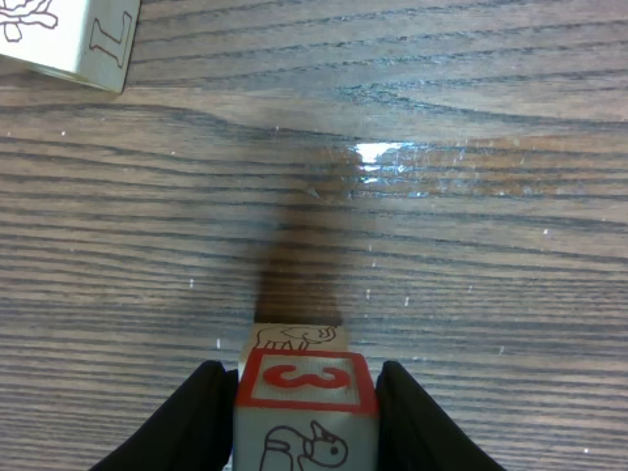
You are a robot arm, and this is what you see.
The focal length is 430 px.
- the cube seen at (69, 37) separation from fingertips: 0.102 metres
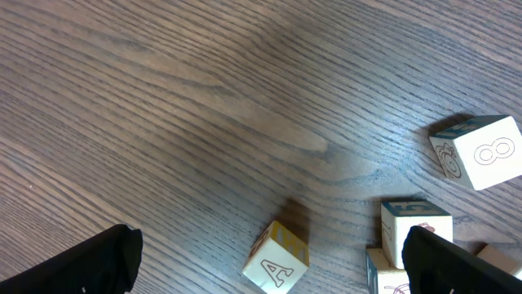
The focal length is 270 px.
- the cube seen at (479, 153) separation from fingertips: 0.125 metres
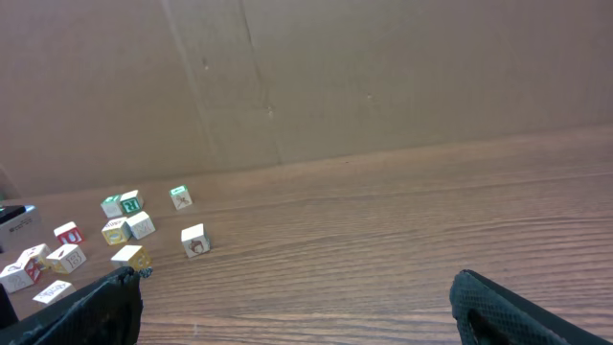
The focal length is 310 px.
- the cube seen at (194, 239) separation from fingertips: 0.358 metres
